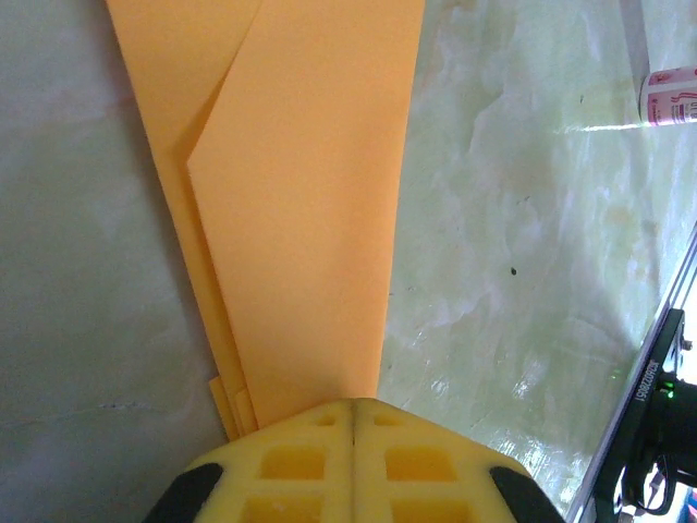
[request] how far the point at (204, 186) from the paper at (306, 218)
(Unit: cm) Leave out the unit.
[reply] 1.9
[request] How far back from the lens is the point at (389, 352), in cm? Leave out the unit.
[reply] 10.6
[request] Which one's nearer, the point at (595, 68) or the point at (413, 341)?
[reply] point at (413, 341)
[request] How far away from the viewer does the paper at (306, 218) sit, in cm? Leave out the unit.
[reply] 7.8
